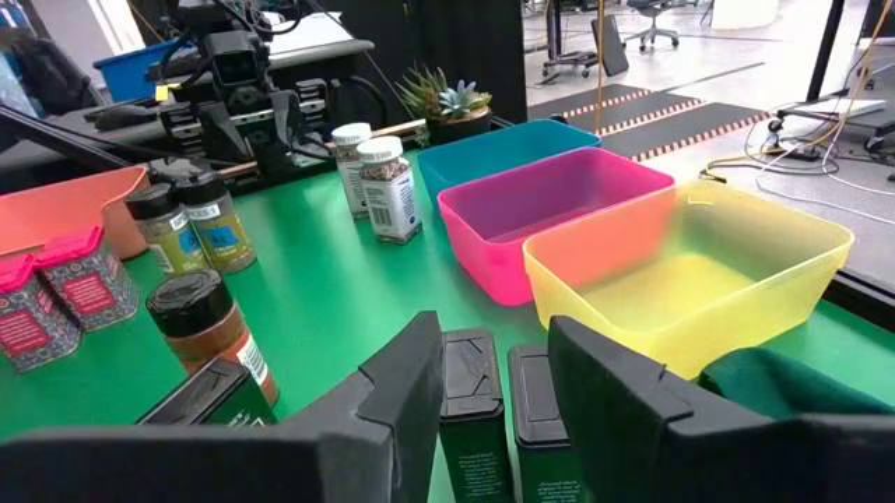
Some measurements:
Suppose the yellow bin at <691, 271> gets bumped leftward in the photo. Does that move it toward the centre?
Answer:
yes
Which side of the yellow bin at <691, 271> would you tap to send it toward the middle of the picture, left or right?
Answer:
right
